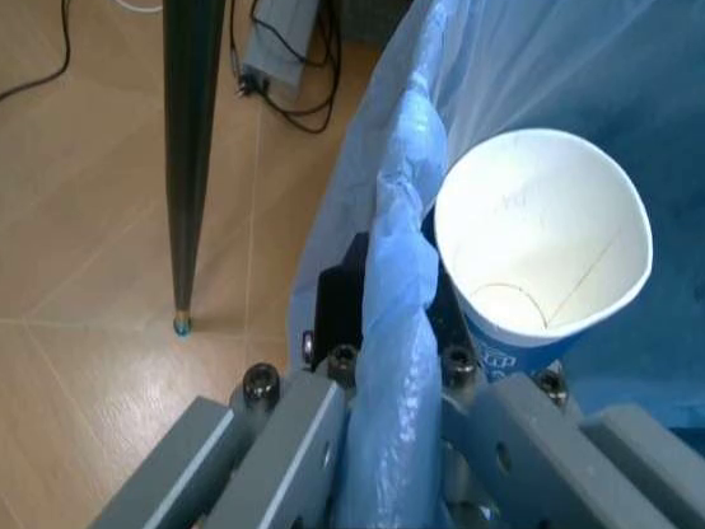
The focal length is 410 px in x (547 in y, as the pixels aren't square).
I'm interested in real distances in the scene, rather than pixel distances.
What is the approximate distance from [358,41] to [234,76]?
0.334 meters

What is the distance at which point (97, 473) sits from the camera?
708 mm

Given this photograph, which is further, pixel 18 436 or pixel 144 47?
pixel 144 47

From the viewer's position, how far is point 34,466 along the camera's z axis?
68.8 centimetres

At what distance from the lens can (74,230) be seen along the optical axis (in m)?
0.792

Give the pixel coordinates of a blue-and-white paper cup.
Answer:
(544,249)

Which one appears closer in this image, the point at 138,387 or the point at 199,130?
the point at 199,130

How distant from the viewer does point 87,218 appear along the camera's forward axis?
80.5 cm

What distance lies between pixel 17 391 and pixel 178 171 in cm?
54.3

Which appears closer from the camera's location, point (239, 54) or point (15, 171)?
point (15, 171)

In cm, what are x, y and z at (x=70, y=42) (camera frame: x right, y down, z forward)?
(-61.6, -36.5, 88.0)

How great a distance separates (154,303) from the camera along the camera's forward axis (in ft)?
2.623

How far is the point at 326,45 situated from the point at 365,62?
10.7 centimetres

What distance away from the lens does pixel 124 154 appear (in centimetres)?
85.3

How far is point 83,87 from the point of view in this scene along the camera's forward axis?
34.01 inches

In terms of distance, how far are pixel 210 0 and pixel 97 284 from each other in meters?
0.642

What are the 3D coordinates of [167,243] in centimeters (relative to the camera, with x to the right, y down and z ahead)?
(-37.6, -3.3, 83.4)

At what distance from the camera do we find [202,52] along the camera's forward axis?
329mm
